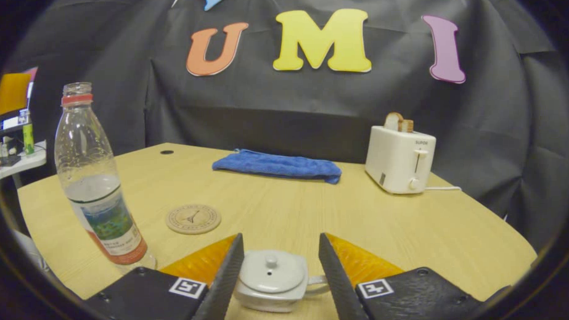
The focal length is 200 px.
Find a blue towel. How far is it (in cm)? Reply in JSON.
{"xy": [277, 166], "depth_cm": 52.6}
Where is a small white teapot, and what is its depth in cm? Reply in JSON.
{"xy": [273, 287], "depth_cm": 10.2}
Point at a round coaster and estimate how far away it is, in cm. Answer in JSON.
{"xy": [193, 218], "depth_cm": 27.3}
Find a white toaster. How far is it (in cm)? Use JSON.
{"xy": [399, 160], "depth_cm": 39.4}
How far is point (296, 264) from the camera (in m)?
0.126
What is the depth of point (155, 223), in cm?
24.2
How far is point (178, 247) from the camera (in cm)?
20.1
